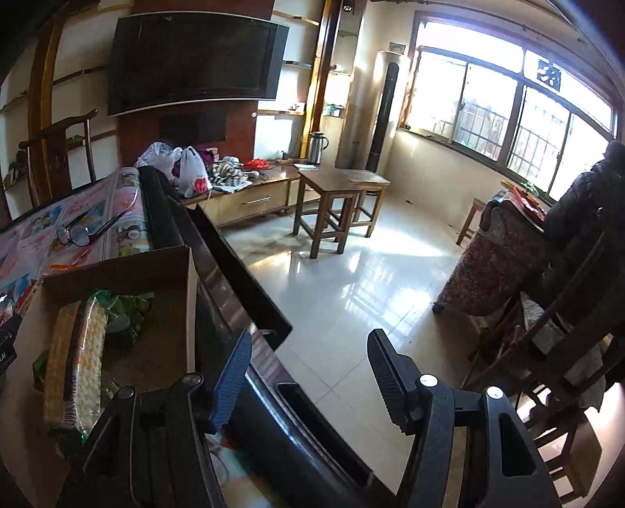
> Compared with point 225,219, is point 166,210 farther from the camera? (yes/no)
No
> Verify: point 314,165 has smaller depth from the camera than point 179,135. (yes/no)
No
> Is the gap between the camera and point 406,185 smaller than 1.3 meters? (yes/no)
No
> At what distance from the camera does point 308,443 appear in meters?
0.14 meters
> Let me know the depth of point 217,338. Give it in meters.
0.19 meters
> need distance point 308,443 to point 166,210
Give it in meters.
0.39 meters
